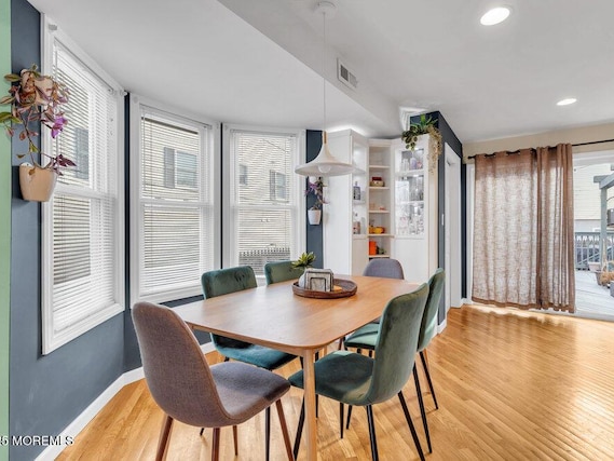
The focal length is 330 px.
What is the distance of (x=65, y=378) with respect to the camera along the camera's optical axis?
6.26ft

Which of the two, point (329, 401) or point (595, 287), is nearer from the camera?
point (329, 401)

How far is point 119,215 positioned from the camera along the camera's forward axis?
2.57m

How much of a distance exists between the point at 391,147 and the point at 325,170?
196 cm

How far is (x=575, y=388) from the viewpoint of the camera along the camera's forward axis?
247 cm

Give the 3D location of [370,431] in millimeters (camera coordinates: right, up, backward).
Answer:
(275, -865, -1419)

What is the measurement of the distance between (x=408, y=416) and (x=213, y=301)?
1.19m

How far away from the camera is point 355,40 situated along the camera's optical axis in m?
2.41

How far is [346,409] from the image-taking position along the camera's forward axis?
7.30 feet

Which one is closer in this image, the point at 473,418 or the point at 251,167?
the point at 473,418

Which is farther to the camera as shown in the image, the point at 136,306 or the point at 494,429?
the point at 494,429

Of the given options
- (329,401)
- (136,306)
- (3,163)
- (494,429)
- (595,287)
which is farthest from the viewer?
(595,287)

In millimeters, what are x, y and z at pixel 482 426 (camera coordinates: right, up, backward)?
(1077, -1201, -2002)

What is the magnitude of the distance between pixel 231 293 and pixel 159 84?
1.67 meters

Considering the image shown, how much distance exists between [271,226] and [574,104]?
358cm

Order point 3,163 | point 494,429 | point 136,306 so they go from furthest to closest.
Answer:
1. point 494,429
2. point 3,163
3. point 136,306

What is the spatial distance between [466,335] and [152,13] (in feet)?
13.1

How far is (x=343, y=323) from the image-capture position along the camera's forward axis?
1488 mm

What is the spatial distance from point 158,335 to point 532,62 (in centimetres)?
330

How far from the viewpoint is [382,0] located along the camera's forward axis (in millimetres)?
1964

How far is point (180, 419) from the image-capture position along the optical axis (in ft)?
3.97

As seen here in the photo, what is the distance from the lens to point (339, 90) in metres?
2.64

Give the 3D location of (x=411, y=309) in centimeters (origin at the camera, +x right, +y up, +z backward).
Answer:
(43, -32, -134)
